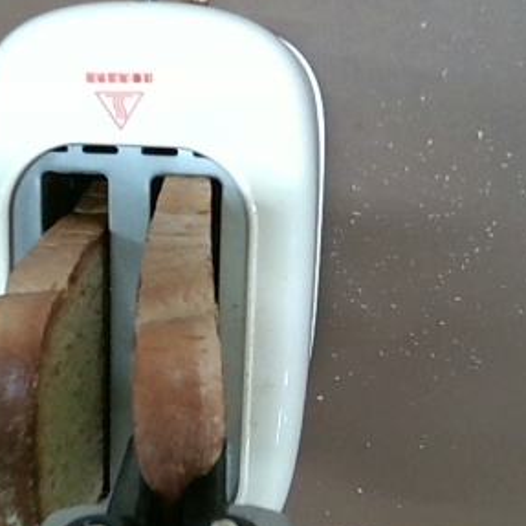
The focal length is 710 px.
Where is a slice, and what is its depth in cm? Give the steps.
Pixel: (180, 405)
Edges: (135, 339), (216, 336)
Size in the image = sqrt((216 - 135)**2 + (339 - 336)**2) = 81 px
True size ~ 1.6 cm
Depth = focal length * true size / size in the image = 710 * 1.6 / 81 = 14.0 cm
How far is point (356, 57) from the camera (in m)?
0.392
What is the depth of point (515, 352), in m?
0.406
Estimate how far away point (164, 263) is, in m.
0.174
